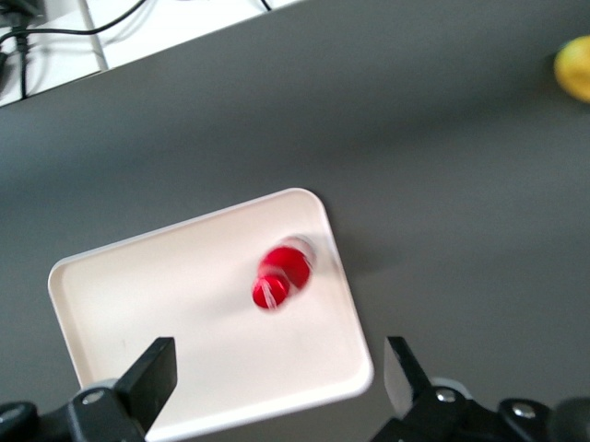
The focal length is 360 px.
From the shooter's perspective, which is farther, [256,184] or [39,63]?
[39,63]

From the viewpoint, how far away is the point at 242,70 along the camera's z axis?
16.93 inches

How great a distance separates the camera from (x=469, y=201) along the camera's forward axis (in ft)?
1.364

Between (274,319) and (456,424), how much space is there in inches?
14.58

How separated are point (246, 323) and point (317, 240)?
13.7 centimetres

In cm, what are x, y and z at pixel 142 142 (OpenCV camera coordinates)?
(-19.7, -10.0, 44.4)

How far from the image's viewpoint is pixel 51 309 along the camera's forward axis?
0.464 meters

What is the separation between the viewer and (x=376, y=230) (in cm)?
42.6

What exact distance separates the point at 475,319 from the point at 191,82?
0.449 metres

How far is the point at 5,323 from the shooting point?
0.470 meters

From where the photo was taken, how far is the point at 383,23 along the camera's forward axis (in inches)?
16.30

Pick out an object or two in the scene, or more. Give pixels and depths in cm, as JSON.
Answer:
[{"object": "tray", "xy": [158, 295], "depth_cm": 45.0}]

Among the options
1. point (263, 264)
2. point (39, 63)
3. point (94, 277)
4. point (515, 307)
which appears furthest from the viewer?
point (39, 63)

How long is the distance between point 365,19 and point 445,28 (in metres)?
0.093

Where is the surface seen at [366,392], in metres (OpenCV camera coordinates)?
(0.083, 0.211, 0.435)

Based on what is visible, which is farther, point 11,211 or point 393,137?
point 11,211

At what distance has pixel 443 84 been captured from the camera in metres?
0.412

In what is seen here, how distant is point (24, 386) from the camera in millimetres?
472
